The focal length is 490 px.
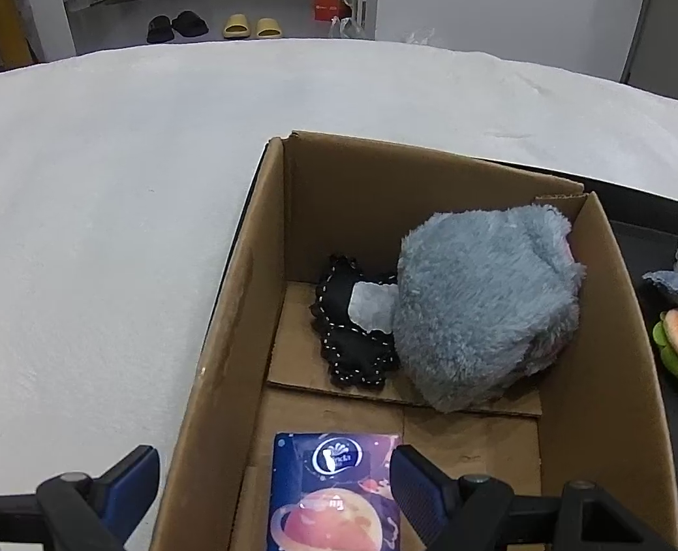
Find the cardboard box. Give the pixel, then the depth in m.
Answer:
(210, 425), 0.117 m

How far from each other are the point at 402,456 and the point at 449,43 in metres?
1.429

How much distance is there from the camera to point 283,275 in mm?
232

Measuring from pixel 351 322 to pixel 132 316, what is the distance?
121 millimetres

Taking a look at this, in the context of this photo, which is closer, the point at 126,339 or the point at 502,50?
the point at 126,339

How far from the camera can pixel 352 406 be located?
20.5cm

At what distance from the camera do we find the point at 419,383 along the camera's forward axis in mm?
185

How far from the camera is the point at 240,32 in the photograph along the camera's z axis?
62.16 inches

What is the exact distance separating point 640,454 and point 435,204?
128 mm

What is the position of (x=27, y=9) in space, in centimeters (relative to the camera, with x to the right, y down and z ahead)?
(-88.9, -84.7, 108.6)

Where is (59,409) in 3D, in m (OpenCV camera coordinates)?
(-0.135, 0.063, 0.203)

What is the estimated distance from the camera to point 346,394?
0.668ft

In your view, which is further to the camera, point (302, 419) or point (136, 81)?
point (136, 81)

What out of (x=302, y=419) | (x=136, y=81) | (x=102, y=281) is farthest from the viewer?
(x=136, y=81)

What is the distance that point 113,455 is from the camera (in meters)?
0.190

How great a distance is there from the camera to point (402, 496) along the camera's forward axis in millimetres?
118

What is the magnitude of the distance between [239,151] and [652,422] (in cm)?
32.4

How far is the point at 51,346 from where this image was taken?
0.749 ft
